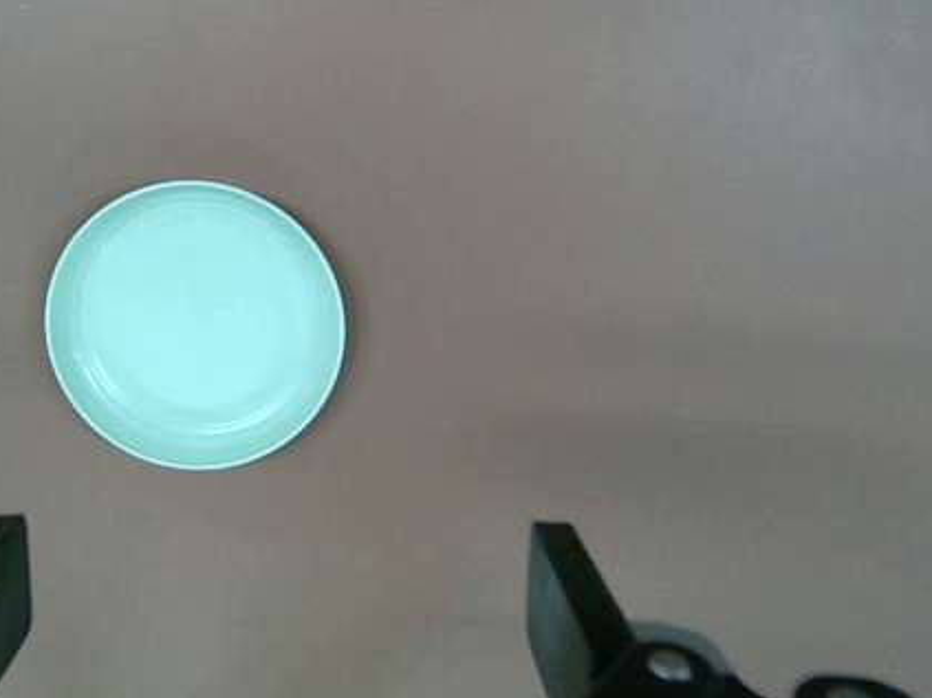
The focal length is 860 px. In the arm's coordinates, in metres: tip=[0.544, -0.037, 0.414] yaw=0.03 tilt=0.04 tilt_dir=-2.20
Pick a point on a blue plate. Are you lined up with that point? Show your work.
Blue plate: pixel (192, 315)
Going straight down, the gripper lands at: (333, 230)
Offset right in the picture ≈ -0.098 m
Offset up in the picture ≈ -0.057 m
Picture right, in the arm's axes = (cos(yaw), sin(yaw)) = (cos(0.03), sin(0.03)) = (1.000, 0.030)
Picture up, in the arm's axes = (-sin(yaw), cos(yaw)) = (-0.030, 1.000)
Move = offset right · picture right + offset up · picture up = -0.098 · (1.000, 0.030) + (-0.057) · (-0.030, 1.000) = (-0.096, -0.060) m
New position = tip + move = (0.544, -0.037) + (-0.096, -0.060) = (0.448, -0.097) m
Length of the move = √((-0.096)² + (-0.060)²) = 0.113 m
Lined up (within 0.02 m)? 0.113 ≥ 0.02, so no
